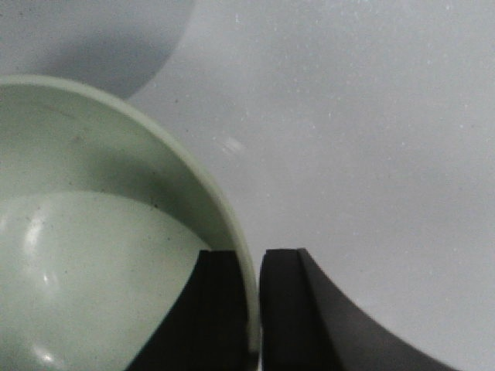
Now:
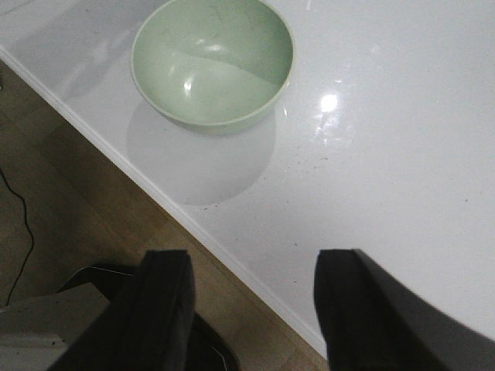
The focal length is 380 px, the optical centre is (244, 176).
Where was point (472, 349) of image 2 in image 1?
on the gripper
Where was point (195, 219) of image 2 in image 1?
out of view
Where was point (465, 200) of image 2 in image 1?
out of view
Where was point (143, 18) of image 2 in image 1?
out of view
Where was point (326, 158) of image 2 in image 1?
out of view
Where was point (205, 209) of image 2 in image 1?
out of view
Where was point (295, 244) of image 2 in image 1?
out of view
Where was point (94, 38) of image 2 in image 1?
out of view
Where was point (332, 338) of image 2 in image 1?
on the gripper
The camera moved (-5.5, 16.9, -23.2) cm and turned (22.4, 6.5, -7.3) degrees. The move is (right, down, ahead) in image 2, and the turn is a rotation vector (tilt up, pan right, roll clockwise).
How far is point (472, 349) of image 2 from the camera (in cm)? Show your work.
In image 1: it moves with the camera, so can't triangulate
Depth by eye ≈ 6.7 cm
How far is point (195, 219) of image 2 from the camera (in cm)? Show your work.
In image 1: out of view, so can't triangulate
Depth by eye ≈ 32.5 cm
